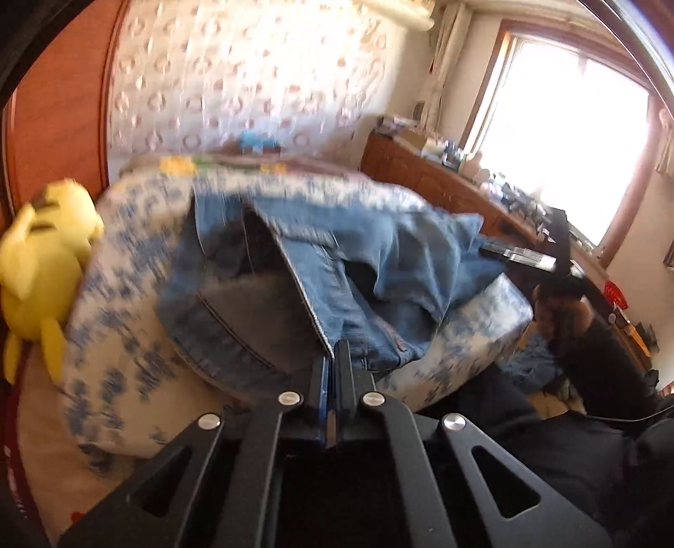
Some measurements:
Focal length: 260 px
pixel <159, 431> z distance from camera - 0.13m
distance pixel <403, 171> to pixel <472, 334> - 1.89m
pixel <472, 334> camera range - 0.30m
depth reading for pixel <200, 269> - 0.24m
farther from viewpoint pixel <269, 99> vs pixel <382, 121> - pixel <382, 121>
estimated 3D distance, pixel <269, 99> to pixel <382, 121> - 1.08m
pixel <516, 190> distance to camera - 1.43m
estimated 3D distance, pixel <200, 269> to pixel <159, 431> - 0.16m
